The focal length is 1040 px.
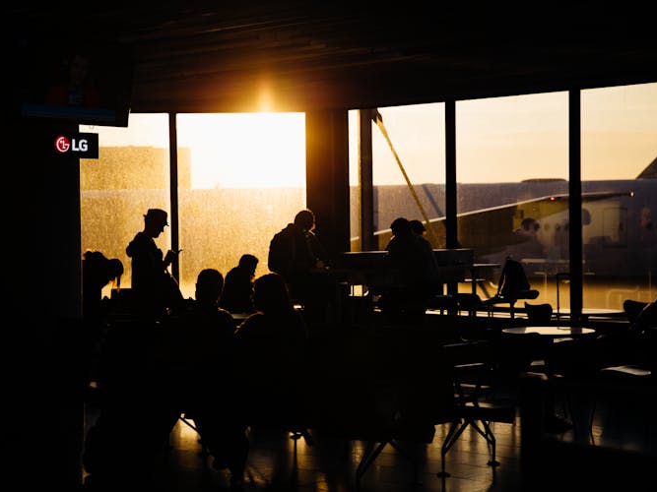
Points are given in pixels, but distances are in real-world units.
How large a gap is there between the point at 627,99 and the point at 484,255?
277 cm

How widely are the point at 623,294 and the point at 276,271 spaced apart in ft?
14.1

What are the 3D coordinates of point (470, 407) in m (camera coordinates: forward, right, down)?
(6.75, 0.92, 1.05)

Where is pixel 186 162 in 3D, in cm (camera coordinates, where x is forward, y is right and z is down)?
(1492, -204, -120)

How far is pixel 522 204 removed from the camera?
43.9 feet

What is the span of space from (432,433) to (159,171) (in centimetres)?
926

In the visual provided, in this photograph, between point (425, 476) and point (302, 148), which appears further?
point (302, 148)

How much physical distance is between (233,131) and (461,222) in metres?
3.57

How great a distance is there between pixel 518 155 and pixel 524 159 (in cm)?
10

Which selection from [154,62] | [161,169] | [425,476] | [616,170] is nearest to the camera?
[425,476]

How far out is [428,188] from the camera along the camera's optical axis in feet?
46.2

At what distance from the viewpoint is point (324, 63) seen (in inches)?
398

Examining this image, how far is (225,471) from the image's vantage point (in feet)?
23.0

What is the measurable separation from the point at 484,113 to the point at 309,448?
7044 millimetres

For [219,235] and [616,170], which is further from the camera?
[219,235]

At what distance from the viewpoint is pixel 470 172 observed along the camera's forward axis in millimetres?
13713

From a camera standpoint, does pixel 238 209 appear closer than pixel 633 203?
No

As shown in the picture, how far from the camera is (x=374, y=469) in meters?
6.92

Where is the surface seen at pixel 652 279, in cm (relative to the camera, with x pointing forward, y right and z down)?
(1264, 393, 41)

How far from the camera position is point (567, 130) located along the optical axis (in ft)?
41.9

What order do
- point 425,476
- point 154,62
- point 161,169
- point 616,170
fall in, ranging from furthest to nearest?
1. point 161,169
2. point 616,170
3. point 154,62
4. point 425,476

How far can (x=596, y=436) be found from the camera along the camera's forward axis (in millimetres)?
8121

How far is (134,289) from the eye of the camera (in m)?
8.77
